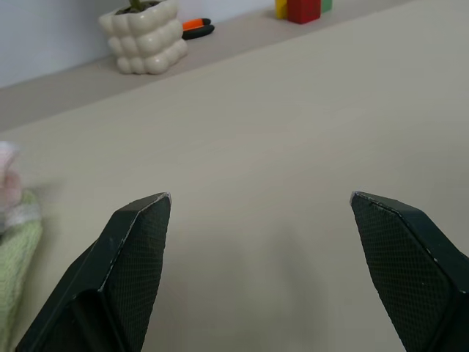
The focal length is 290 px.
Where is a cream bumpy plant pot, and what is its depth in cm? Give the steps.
Pixel: (144, 43)
Opposite edges: (111, 50), (182, 27)
Apparent size = √((182 − 111)² + (50 − 27)²) = 75 px
Physical size ≈ 10.7 cm
Depth = focal length × physical size / apparent size = 290 × 10.7 / 75 = 41.4 cm
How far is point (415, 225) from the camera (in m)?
0.07
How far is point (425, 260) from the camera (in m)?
0.06
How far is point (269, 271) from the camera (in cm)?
13.5
